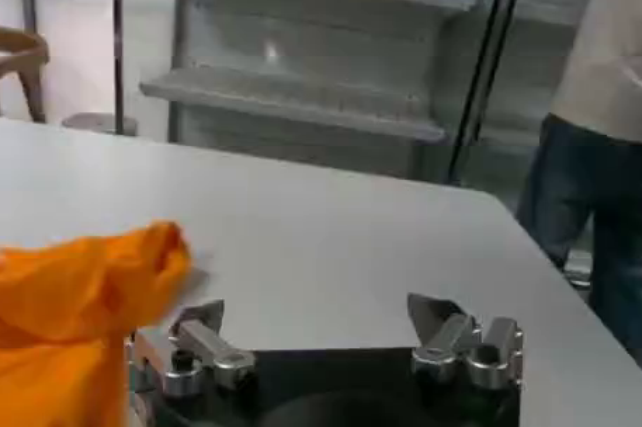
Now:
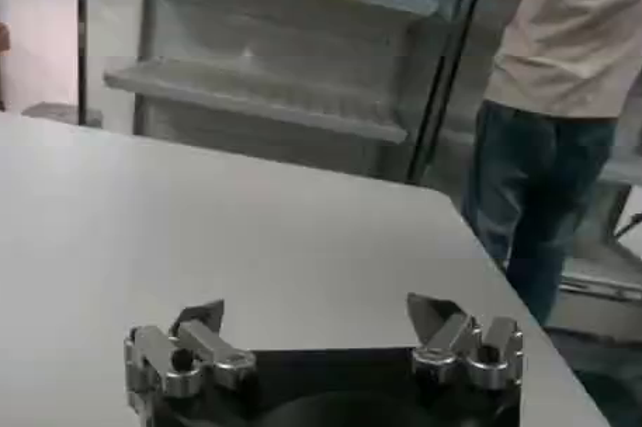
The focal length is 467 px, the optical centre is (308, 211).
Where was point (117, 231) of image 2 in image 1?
hidden
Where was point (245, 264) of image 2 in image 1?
[295, 276]
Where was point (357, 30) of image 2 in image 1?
[390, 28]
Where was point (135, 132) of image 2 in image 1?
[170, 139]
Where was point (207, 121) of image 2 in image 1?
[240, 126]
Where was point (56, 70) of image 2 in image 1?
[93, 81]
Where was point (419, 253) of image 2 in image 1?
[475, 260]
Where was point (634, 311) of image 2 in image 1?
out of view
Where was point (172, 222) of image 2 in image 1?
[217, 233]
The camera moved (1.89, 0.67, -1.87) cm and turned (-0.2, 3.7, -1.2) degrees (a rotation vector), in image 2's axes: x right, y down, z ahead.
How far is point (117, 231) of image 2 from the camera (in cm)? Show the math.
Match in image 1: hidden, so can't triangulate
Depth ≈ 43.8 cm
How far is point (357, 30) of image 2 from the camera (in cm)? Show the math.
Match in image 1: (390, 28)
Lens distortion: small
Corrected for the turn = (390, 28) rotated by (0.2, -3.7, 1.2) degrees = (363, 29)
Disparity in x = 363 − 357 = 6 px, too small to triangulate
Depth ≈ 160.7 cm
